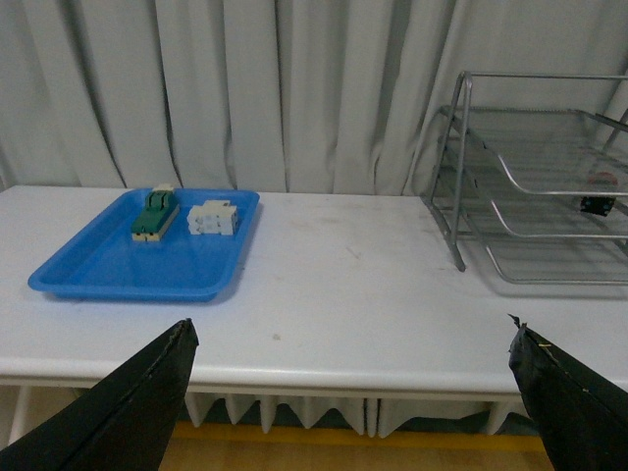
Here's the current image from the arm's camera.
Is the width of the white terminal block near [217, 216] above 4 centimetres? yes
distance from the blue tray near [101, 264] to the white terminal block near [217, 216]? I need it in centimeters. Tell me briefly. ~18.7 centimetres
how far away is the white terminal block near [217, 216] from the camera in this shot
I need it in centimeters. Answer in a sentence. The white terminal block near [217, 216] sits about 64.4 centimetres away.
